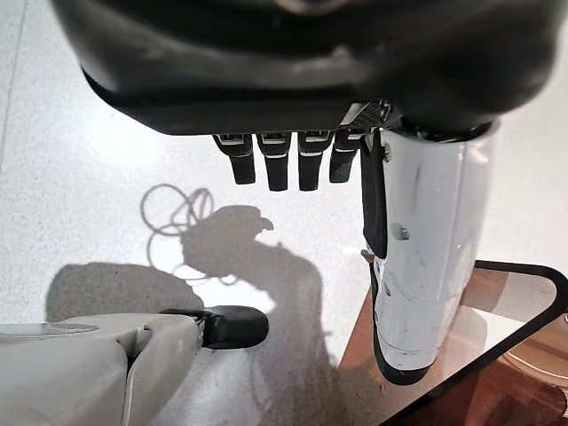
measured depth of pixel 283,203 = 547 mm
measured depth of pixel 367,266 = 568 mm
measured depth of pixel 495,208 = 681 mm
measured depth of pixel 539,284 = 251 mm
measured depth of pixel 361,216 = 591 mm
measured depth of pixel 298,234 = 541 mm
